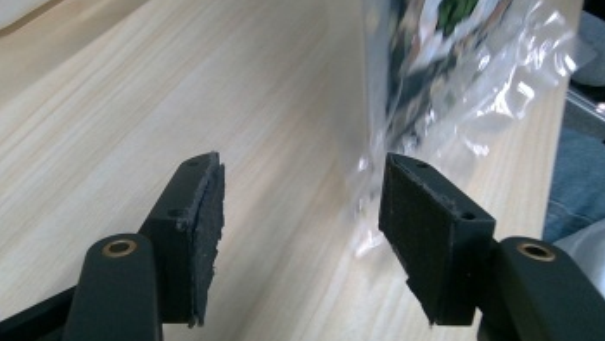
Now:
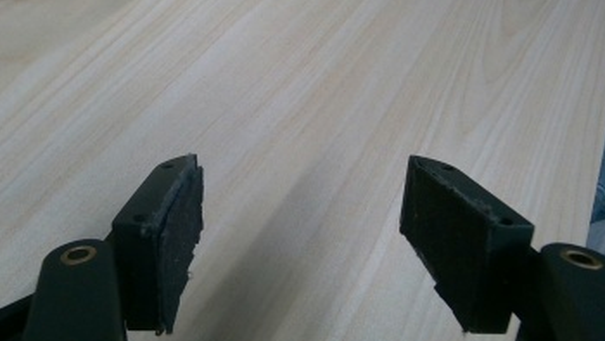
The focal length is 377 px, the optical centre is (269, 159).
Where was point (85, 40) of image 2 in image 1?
[44, 92]
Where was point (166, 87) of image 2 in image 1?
[124, 135]
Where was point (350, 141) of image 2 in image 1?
[305, 180]
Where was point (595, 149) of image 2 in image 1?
[544, 176]
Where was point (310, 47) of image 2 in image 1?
[266, 89]
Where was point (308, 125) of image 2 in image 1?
[264, 167]
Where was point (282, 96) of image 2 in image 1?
[239, 138]
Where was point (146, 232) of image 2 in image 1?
on the gripper
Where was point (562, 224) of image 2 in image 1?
hidden
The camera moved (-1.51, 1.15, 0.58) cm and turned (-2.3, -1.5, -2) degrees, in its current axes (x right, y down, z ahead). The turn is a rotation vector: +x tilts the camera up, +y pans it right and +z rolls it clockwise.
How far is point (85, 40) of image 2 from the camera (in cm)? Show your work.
Same point in image 1: (44, 92)
Lens distortion: small
With the camera's turn undone = (44, 92) rotated by (2.3, 1.5, 2) degrees = (58, 70)
Disparity in y = 70 - 40 = 30 px
Pixels from centre = 70 - 159 = -89 px
Depth = (focal length * move down - pixels from centre * move ahead) / disparity = (377 * 1.15 - (-89) * 0.58) / 30 = (433.55 - (-51.62)) / 30 = 485.17 / 30 = 16.2 cm
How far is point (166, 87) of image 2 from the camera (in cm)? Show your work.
Same point in image 1: (124, 135)
Lens distortion: small
With the camera's turn undone = (124, 135) rotated by (2.3, 1.5, 2) degrees = (136, 115)
Disparity in x = 136 - 166 = -30 px
Pixels from centre = 136 - 269 = -133 px
Depth = (focal length * move right - pixels from centre * move ahead) / disparity = (377 * (-1.51) - (-133) * 0.58) / (-30) = (-569.27 - (-77.14)) / (-30) = -492.13 / (-30) = 16.4 cm
